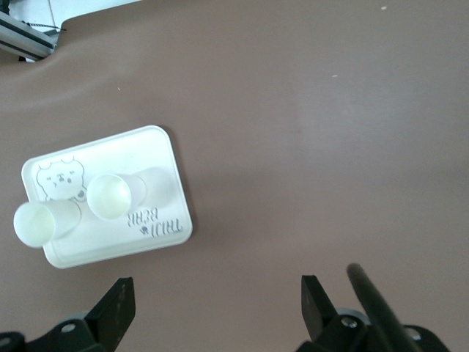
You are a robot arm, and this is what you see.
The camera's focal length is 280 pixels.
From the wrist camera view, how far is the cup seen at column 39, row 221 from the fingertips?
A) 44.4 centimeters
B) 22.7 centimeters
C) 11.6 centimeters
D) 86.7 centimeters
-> A) 44.4 centimeters
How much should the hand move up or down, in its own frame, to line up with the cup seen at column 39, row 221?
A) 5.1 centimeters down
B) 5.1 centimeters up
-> A) 5.1 centimeters down
